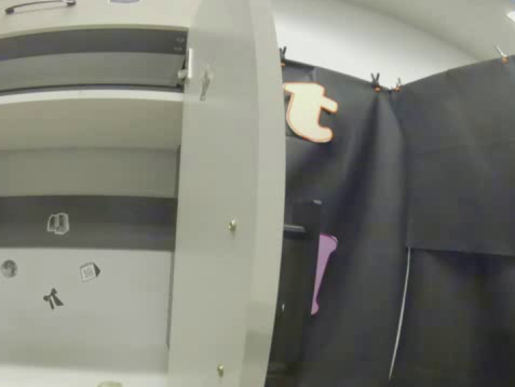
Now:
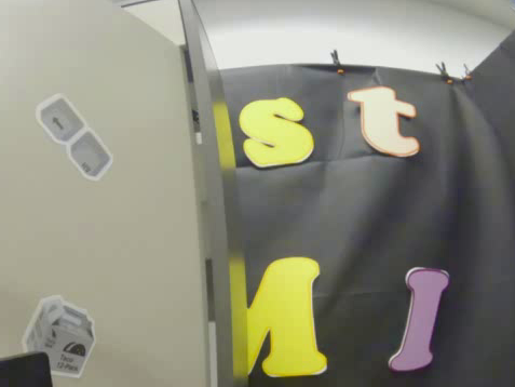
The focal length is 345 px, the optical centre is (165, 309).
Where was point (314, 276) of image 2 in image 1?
hidden
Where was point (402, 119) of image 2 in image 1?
[323, 112]
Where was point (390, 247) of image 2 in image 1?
[289, 213]
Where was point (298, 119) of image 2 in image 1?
hidden
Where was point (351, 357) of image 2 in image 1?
hidden
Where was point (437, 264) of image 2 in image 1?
[330, 233]
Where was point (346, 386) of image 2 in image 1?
hidden
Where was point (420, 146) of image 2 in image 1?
[333, 136]
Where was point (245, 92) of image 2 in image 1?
hidden
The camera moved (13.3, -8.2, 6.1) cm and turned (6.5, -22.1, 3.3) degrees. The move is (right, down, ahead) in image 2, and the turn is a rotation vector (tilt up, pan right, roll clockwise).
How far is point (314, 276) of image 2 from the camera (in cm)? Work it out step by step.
Match in image 1: hidden, so can't triangulate
Estimated depth ≈ 76.4 cm
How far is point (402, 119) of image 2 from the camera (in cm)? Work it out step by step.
Match in image 1: (323, 112)
Lens distortion: too large to triangulate
Estimated depth ≈ 64.6 cm
